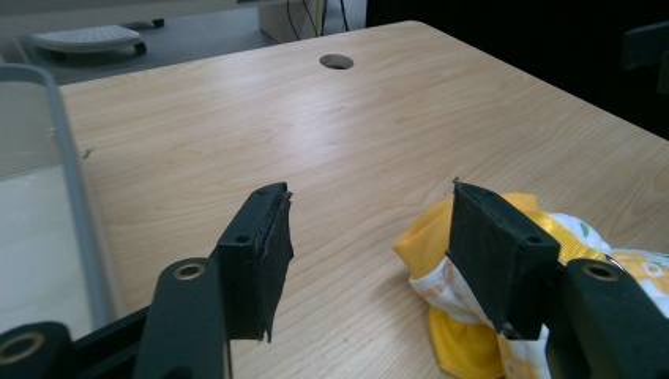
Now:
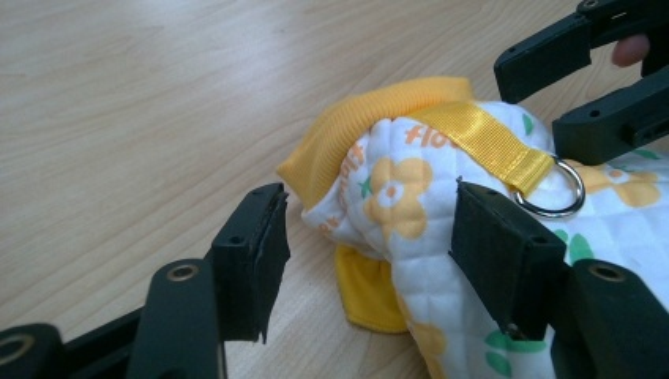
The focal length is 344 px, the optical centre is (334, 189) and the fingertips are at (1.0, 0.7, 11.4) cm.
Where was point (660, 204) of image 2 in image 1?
out of view
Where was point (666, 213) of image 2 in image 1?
out of view
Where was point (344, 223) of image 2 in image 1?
[447, 289]
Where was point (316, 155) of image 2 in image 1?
[431, 238]
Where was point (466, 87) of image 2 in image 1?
[535, 202]
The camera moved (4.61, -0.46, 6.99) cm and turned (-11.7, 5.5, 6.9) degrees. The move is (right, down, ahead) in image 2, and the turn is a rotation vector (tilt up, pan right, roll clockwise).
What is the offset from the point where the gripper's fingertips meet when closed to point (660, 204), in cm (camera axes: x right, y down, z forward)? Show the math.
Match in image 1: out of view, so can't triangulate
Depth by eye ≈ 10.3 cm
Right of the camera = (x - centre x) × depth / focal length = (660 - 334) × 10.3 / 344 = 9.8 cm
Down from the camera = (y - centre y) × depth / focal length = (204 - 189) × 10.3 / 344 = 0.4 cm
From the fingertips = (right, down, depth) - fingertips = (9.8, 0.4, 10.3) - (1.0, 0.7, 11.4) = (8.8, -0.3, -1.1) cm
If I closed now, would that point be between the fingertips? no
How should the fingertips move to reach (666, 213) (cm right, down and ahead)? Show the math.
Match in image 1: out of view, so can't triangulate
Depth by eye ≈ 10.1 cm
Right of the camera = (x - centre x) × depth / focal length = (666 - 334) × 10.1 / 344 = 9.7 cm
Down from the camera = (y - centre y) × depth / focal length = (213 - 189) × 10.1 / 344 = 0.7 cm
From the fingertips = (right, down, depth) - fingertips = (9.7, 0.7, 10.1) - (1.0, 0.7, 11.4) = (8.7, 0.0, -1.3) cm
If I closed now, would that point be between the fingertips? no
